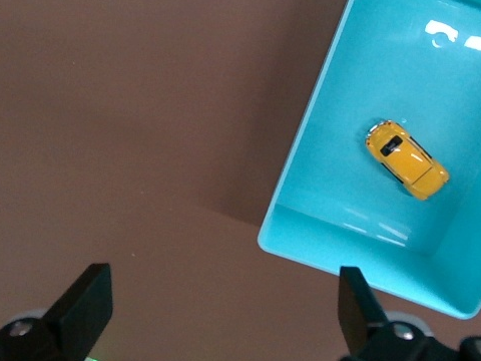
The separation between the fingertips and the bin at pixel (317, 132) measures 0.322 m.
